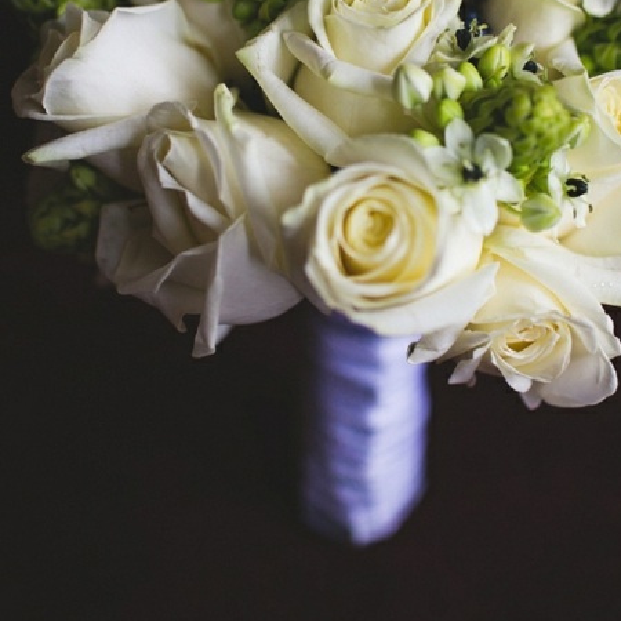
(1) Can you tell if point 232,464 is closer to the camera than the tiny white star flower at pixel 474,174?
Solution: no
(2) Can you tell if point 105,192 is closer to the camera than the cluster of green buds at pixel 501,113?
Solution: no
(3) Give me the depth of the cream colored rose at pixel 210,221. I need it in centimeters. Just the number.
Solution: 47.4
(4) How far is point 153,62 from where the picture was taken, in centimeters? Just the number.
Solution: 50.9
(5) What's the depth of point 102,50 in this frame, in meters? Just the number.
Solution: 0.494
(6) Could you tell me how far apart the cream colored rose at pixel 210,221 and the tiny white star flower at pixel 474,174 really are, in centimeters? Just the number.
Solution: 8.9
